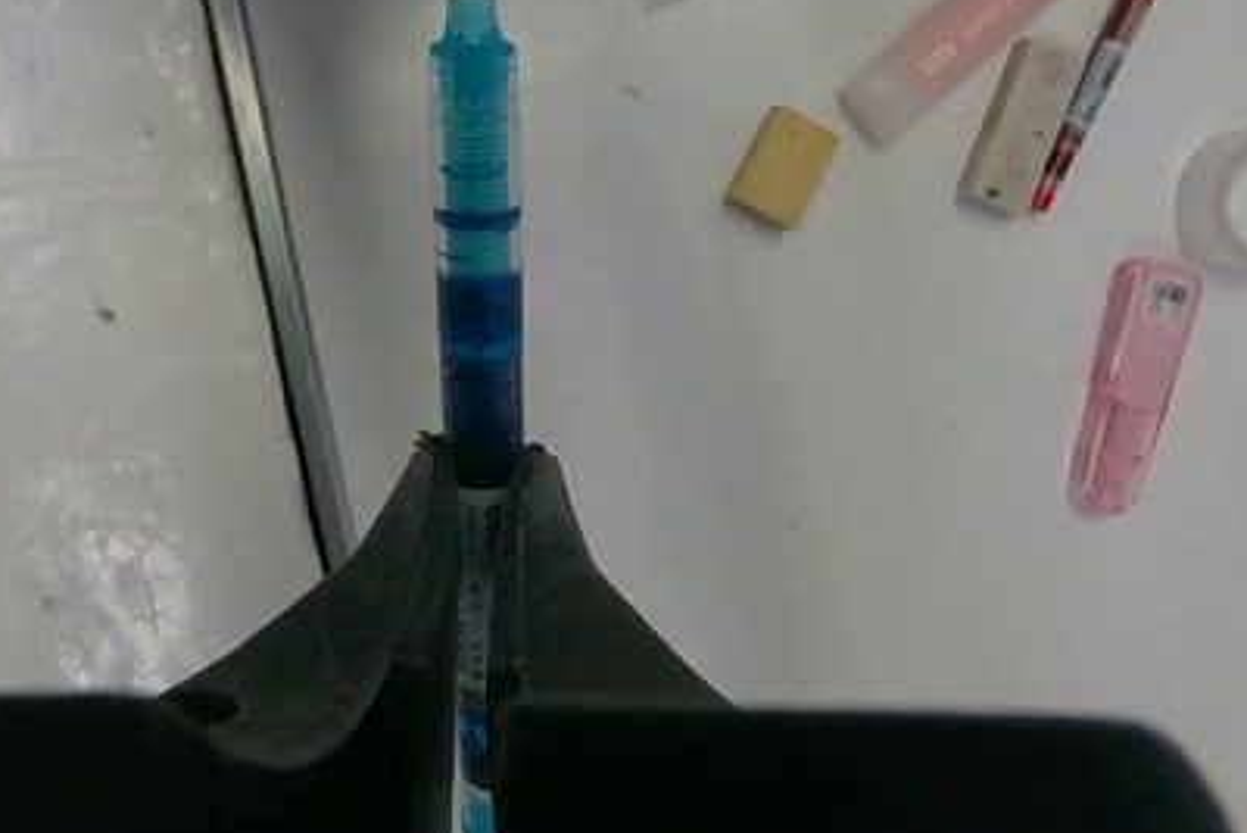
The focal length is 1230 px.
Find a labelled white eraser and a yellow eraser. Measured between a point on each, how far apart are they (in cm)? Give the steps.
Labelled white eraser: at (1039, 82), depth ≈ 38.3 cm
Yellow eraser: at (790, 157), depth ≈ 37.2 cm
Gap in the image plane ≈ 8.5 cm
Depth gap = 38.3 - 37.2 = 1.1 cm
Total distance = √(gap in the image plane² + depth gap²) = √(8.5² + 1.1²) = 8.6 cm
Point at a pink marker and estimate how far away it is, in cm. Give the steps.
Position in the image: (1155, 297)
Opposite edges: (1101, 509), (1163, 260)
Apparent size = √((1163 - 1101)² + (509 - 260)²) = 257 px
Actual size ≈ 8.3 cm
Distance from the camera = focal length × actual size / apparent size = 1230 × 8.3 / 257 = 39.7 cm
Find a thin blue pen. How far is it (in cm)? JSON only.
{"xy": [478, 104], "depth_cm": 12.5}
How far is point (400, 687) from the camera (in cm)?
8.0
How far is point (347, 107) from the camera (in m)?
0.362
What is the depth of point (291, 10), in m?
0.358
